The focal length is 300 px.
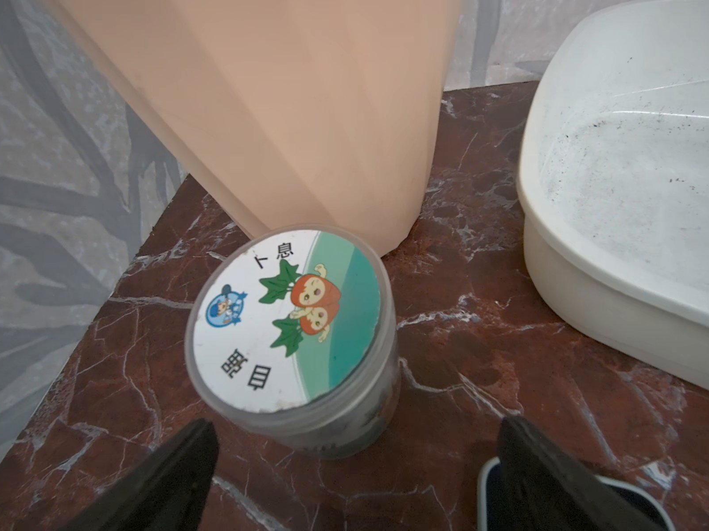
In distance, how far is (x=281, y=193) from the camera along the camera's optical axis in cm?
14.9

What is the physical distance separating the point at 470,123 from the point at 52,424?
1.376 ft

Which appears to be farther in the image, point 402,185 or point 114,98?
point 114,98

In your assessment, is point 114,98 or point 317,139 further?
point 114,98

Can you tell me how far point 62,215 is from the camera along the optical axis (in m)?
0.286

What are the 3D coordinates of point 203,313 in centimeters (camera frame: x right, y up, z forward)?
(-6.1, -1.8, 12.2)

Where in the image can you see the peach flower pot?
[300,114]

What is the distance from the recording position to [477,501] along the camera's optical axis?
0.137m

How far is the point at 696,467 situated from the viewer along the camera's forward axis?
5.32 inches

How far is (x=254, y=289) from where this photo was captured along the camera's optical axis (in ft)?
0.410

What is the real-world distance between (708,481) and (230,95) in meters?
0.252

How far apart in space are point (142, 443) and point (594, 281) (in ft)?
0.838

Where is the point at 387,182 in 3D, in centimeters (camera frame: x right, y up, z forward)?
(1.8, 4.3, 16.5)

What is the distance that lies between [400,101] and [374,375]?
110 mm

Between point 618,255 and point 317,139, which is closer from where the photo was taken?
point 317,139

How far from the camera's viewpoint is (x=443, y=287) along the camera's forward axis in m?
0.209

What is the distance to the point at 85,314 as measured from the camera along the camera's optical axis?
304 millimetres

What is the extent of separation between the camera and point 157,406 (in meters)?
0.194

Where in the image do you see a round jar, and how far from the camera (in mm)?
(287, 317), 115 mm
